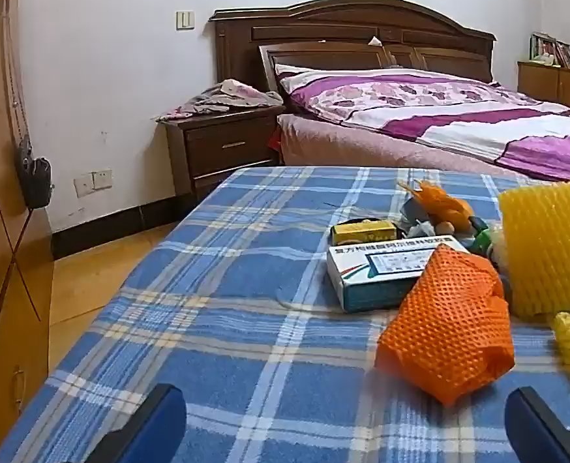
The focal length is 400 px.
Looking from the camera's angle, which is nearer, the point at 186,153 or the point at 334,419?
the point at 334,419

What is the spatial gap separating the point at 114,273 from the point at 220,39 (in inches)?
44.93

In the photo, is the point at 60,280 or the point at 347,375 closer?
the point at 347,375

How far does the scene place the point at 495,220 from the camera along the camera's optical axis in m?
0.329

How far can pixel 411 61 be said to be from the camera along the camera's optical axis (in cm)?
218.6

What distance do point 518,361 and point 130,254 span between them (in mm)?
1690

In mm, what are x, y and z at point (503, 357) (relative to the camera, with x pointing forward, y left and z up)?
(146, -92, -53)

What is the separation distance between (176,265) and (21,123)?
140.8 cm

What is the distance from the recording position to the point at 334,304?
0.231 meters

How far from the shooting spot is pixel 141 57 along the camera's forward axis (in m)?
1.610

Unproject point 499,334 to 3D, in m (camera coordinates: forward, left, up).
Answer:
(0.149, -0.091, -0.043)

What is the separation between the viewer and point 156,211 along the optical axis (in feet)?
6.135

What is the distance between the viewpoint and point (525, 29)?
2.746 meters

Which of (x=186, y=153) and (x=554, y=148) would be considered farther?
(x=186, y=153)

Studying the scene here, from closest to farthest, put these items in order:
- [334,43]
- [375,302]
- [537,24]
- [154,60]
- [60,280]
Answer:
[375,302] < [60,280] < [154,60] < [334,43] < [537,24]

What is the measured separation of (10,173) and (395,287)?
1239 millimetres

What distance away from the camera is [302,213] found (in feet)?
1.202

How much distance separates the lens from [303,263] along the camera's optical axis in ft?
0.916

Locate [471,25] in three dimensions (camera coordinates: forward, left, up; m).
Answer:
(2.452, -1.297, 1.572)

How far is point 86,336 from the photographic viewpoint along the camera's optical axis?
8.59 inches

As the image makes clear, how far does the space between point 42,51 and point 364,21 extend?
1660 millimetres

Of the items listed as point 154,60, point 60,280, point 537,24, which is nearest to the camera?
point 60,280

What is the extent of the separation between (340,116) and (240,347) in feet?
4.608
